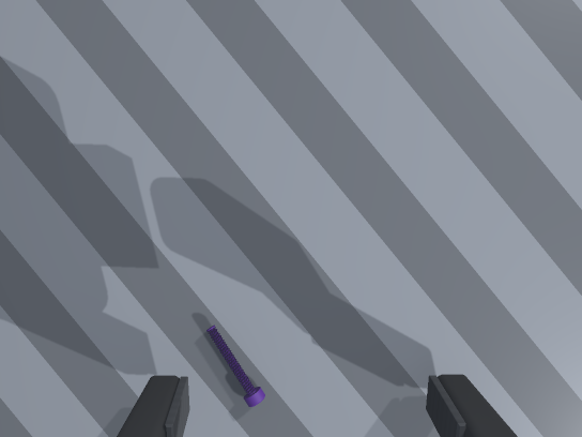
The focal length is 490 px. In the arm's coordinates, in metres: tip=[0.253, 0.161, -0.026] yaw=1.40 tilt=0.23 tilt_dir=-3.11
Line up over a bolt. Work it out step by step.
Bolt: at (238, 371)
Spot straight below the gripper: (307, 382)
Gap right in the image ~ -0.020 m
Gap up in the image ~ 0.004 m
Image right, in the arm's axes = (cos(yaw), sin(yaw)) = (cos(1.40), sin(1.40)) = (0.170, 0.985)
Image up, in the arm's axes = (-sin(yaw), cos(yaw)) = (-0.985, 0.170)
Move = gap right * image right + gap up * image up = -0.020 * (0.170, 0.985) + 0.004 * (-0.985, 0.170) = (-0.007, -0.019) m
Target = tip + move = (0.253, 0.161) + (-0.007, -0.019) = (0.246, 0.142) m
Distance to move = sqrt((-0.007)**2 + (-0.019)**2) = 0.02025 m
Lined up before the move (within 0.02 m)? 0.02025 >= 0.02, so no
